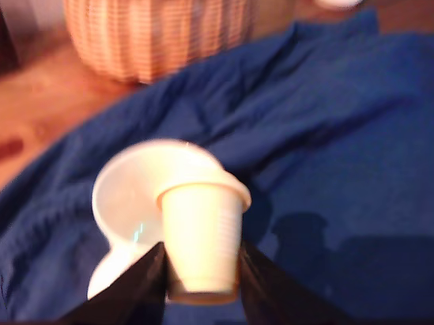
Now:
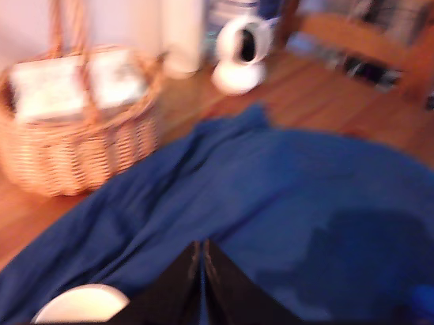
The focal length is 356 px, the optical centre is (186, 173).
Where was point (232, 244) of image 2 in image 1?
[336, 151]
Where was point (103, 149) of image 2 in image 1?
[187, 19]
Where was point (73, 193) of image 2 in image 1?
[149, 79]
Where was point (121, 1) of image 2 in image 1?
out of view
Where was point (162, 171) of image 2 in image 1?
[252, 64]
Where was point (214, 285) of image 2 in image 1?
on the gripper
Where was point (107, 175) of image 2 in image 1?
[189, 59]
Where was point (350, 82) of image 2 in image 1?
out of view
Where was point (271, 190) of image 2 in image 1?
[393, 92]
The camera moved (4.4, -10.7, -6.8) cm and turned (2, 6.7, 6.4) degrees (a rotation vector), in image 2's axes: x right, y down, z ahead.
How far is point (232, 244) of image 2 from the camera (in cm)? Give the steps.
In image 1: (336, 151)
Lens distortion: small
Corrected for the turn = (336, 151) rotated by (-2, -6.7, -6.4) degrees = (286, 150)
Shift in y = 150 − 244 = -94 px
Pixels from centre = 150 − 173 = -23 px
Depth = (focal length × move down − pixels from centre × move ahead) ÷ shift = (356 × (-10.7) − (-23) × (-6.8)) ÷ (-94) = (-3809.2 − 156.4) ÷ (-94) = -3965.6 ÷ (-94) = 42.2 cm
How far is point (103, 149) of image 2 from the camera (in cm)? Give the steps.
In image 1: (187, 19)
Lens distortion: small
Corrected for the turn = (187, 19) rotated by (-2, -6.7, -6.4) degrees = (129, 35)
Shift in y = 35 − 149 = -114 px
Pixels from centre = 35 − 173 = -138 px
Depth = (focal length × move down − pixels from centre × move ahead) ÷ shift = (356 × (-10.7) − (-138) × (-6.8)) ÷ (-114) = (-3809.2 − 938.4) ÷ (-114) = -4747.6 ÷ (-114) = 41.6 cm
